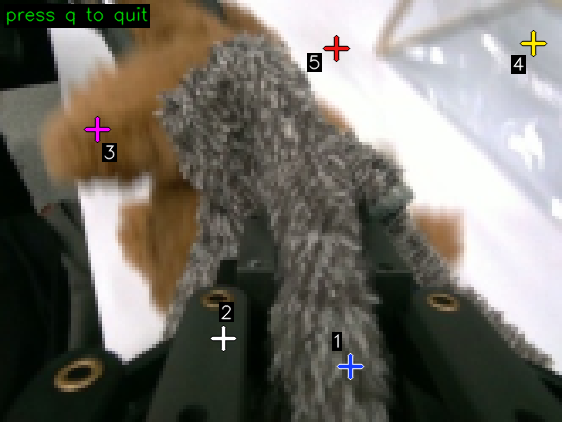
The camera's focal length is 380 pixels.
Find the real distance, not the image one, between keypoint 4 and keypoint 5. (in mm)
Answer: Between keypoint 4 and keypoint 5, the distance is 186 millimetres.
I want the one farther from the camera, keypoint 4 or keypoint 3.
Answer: Between keypoint 4 and keypoint 3, the greater distance from the camera belongs to keypoint 4.
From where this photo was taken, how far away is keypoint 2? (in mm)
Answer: Keypoint 2 lies at roughly 61 millimetres from the camera.
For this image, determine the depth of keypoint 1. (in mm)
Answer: The z-distance from the camera to keypoint 1 is 63 millimetres.
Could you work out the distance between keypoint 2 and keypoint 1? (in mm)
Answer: Taking depth into account, keypoint 2 and keypoint 1 are 21 millimetres apart.
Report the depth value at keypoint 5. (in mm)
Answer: The depth at keypoint 5 is 387 millimetres.
